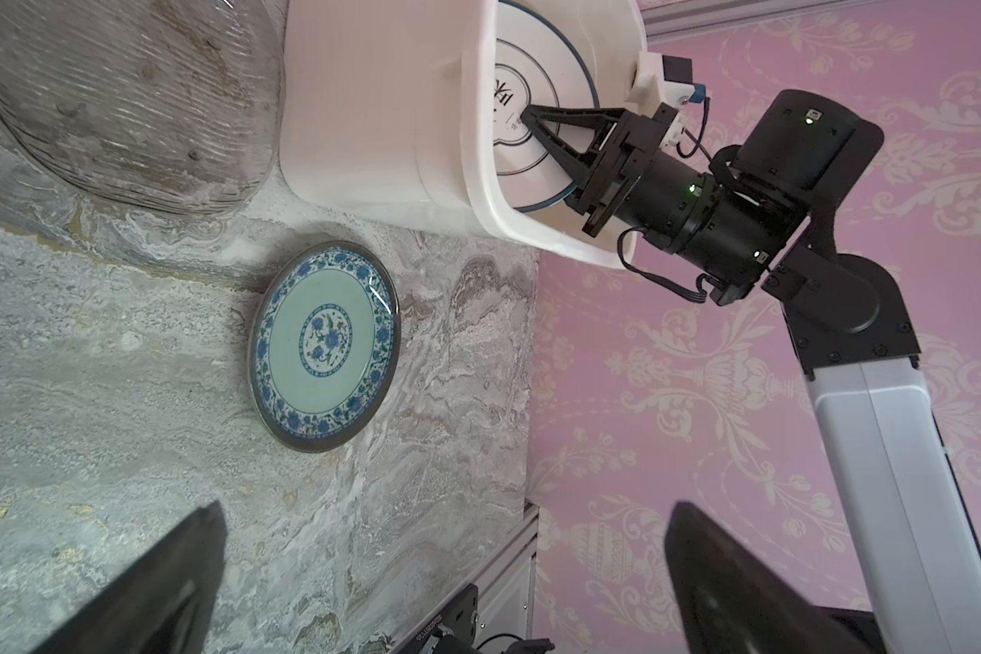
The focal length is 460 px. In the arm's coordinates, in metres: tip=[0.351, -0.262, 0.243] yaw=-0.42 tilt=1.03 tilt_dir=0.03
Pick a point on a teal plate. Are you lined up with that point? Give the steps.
Teal plate: at (325, 330)
Going straight down, the gripper lands at: (41, 357)
Gap right in the image ≈ 0.174 m
Gap up in the image ≈ -0.019 m (measured parallel to the ground, though from here the point appears above the landing spot)
Image right, in the arm's axes = (cos(yaw), sin(yaw)) = (cos(-0.42), sin(-0.42)) = (0.913, -0.408)
Image up, in the arm's axes = (-sin(yaw), cos(yaw)) = (0.408, 0.913)
Move = gap right × image right + gap up × image up = 0.174 × (0.913, -0.408) + (-0.019) × (0.408, 0.913) = (0.151, -0.088) m
New position = tip + move = (0.351, -0.262) + (0.151, -0.088) = (0.502, -0.350) m
Distance to move = √(0.151² + (-0.088)²) = 0.175 m
Lined up (within 0.02 m)? 0.175 ≥ 0.02, so no
